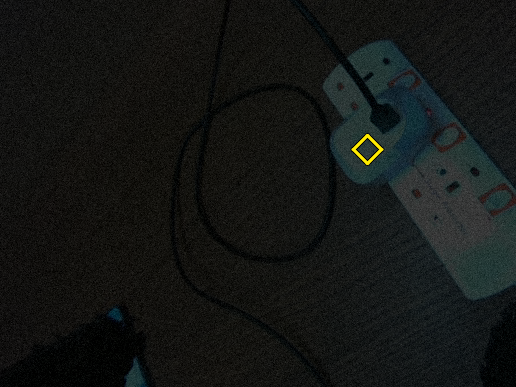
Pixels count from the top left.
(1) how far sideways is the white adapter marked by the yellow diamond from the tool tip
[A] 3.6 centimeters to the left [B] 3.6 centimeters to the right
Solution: B
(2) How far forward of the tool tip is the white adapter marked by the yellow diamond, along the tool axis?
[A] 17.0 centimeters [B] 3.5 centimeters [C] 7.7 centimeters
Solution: A
